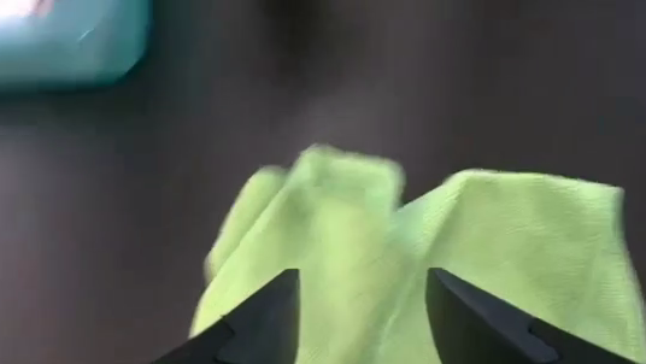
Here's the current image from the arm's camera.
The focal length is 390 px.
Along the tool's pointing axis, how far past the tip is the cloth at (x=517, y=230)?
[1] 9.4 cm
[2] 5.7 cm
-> [1] 9.4 cm
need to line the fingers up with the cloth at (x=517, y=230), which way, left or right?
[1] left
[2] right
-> [2] right
